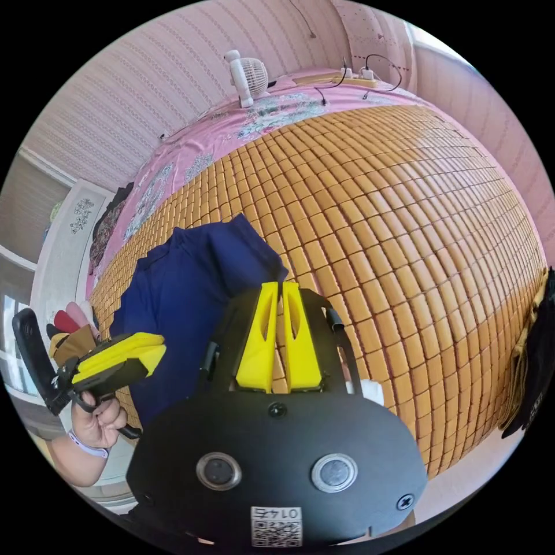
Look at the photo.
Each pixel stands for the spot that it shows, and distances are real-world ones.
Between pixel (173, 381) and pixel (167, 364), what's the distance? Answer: 3.8 cm
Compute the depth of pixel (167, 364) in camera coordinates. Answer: 26.2 cm
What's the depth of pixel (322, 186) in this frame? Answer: 24.2 cm
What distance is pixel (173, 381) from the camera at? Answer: 24.8 cm
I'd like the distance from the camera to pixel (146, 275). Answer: 34.5 cm
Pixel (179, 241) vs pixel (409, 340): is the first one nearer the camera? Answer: no
